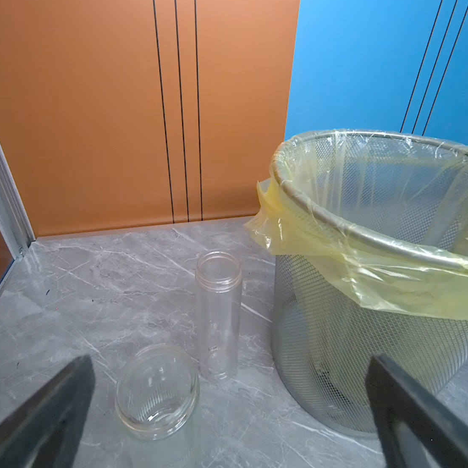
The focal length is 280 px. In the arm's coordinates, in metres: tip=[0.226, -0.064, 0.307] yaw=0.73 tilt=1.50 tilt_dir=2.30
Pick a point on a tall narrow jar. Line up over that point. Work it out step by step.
Tall narrow jar: pixel (217, 316)
Going straight down, the gripper lands: below the image
Error right in the image: about -0.010 m
Error up in the image: about 0.167 m
Image right, in the arm's axes = (cos(yaw), sin(yaw)) = (cos(0.73), sin(0.73)) = (0.745, 0.667)
Image up, in the arm's axes = (-sin(yaw), cos(yaw)) = (-0.667, 0.745)
Move = error right * image right + error up * image up = -0.010 * (0.745, 0.667) + 0.167 * (-0.667, 0.745) = (-0.119, 0.118) m
Target = tip + move = (0.226, -0.064) + (-0.119, 0.118) = (0.107, 0.054) m
Distance to move = sqrt((-0.119)^2 + 0.118^2) = 0.168 m
Already lined up (within 0.02 m)? 0.168 >= 0.02, so no
